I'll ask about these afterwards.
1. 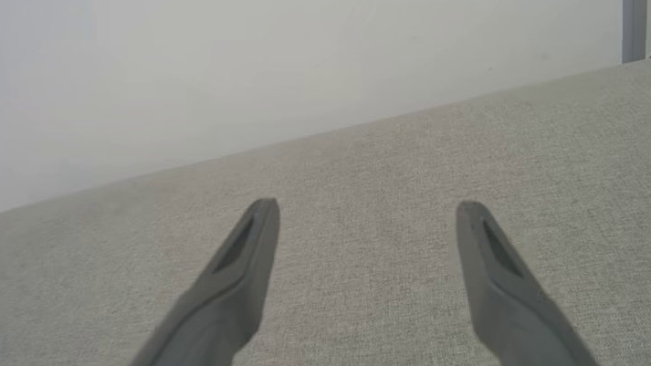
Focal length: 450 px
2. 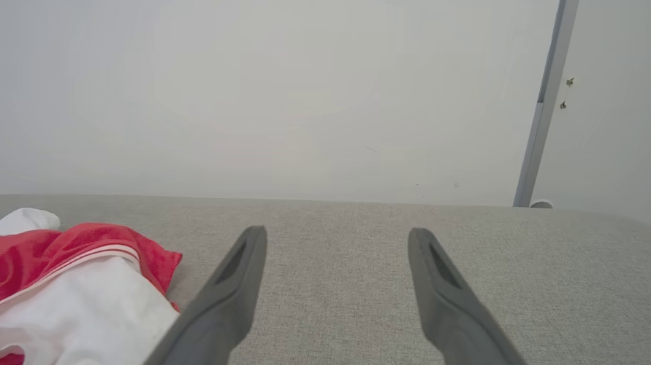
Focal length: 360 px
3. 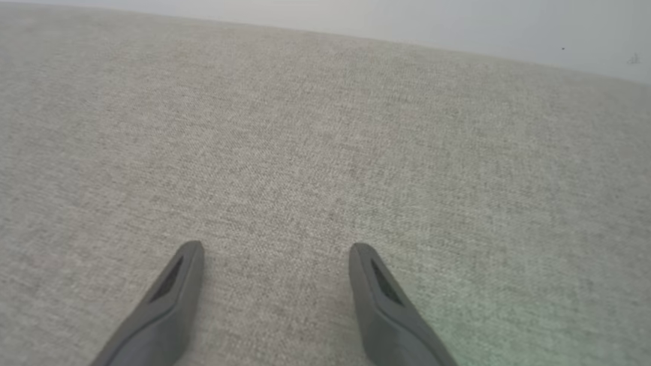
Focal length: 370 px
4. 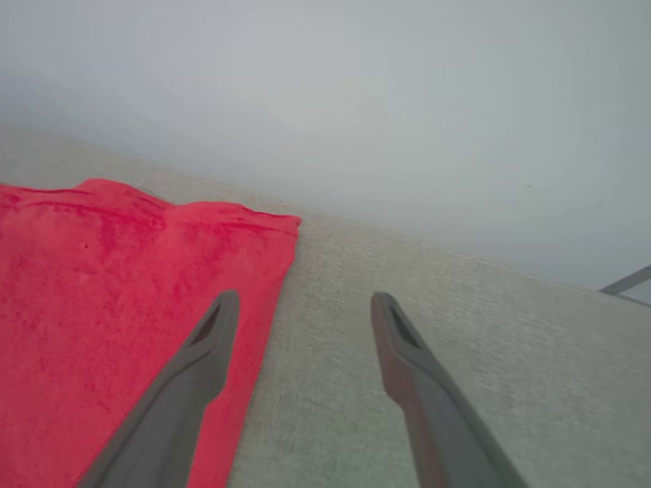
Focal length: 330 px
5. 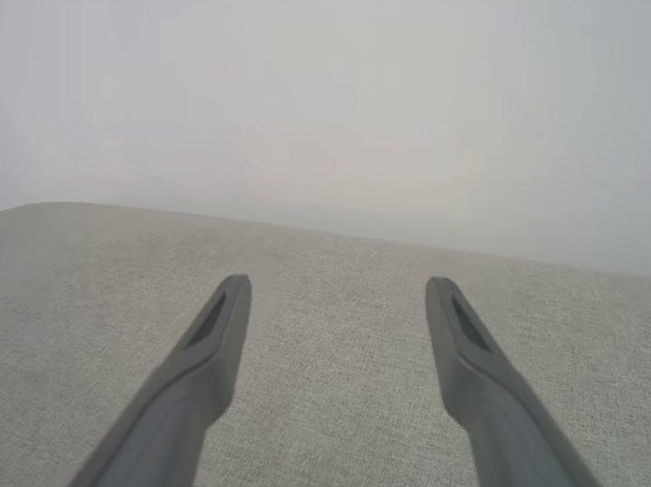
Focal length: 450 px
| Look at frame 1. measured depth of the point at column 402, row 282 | 25.9 cm. |
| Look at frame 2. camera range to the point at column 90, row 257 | 23.7 cm. |
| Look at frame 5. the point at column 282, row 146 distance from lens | 55.7 cm. |
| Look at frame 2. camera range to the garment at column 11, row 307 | 21.7 cm. |
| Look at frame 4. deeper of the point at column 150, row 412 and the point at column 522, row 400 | The point at column 522, row 400. |
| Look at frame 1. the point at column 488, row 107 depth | 38.9 cm. |
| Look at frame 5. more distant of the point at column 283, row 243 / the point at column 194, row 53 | The point at column 194, row 53. |
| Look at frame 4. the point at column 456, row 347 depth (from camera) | 21.4 cm. |
